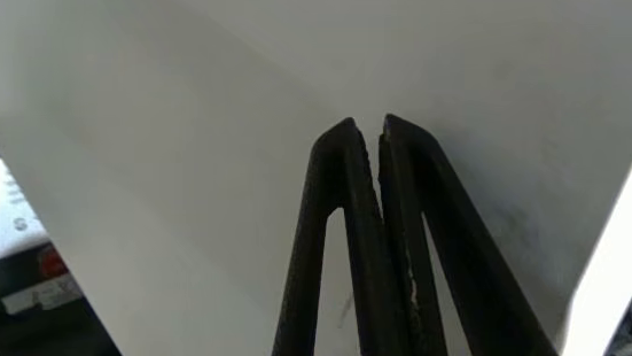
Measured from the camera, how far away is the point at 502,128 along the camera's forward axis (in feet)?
0.349

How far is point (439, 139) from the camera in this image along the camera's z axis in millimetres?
115

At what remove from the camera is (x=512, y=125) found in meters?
0.106

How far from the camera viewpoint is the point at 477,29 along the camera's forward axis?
110mm

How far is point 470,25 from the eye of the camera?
110 mm

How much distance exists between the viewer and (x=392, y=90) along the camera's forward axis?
12.2 centimetres

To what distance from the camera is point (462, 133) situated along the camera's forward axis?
112 mm

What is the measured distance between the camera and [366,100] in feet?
0.418

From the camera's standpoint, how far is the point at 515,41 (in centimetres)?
10.6
